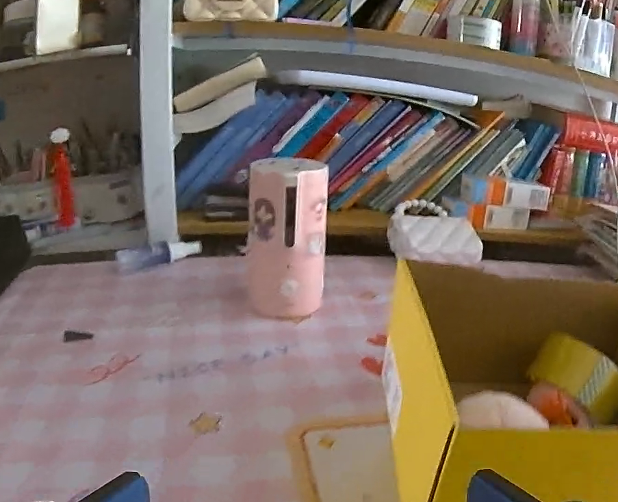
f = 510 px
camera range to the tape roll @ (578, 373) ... 36 cm
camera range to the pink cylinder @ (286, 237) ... 52 cm
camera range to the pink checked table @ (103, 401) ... 40 cm
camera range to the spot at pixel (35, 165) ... 81 cm
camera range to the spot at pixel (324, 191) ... 54 cm
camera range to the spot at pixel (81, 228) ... 79 cm
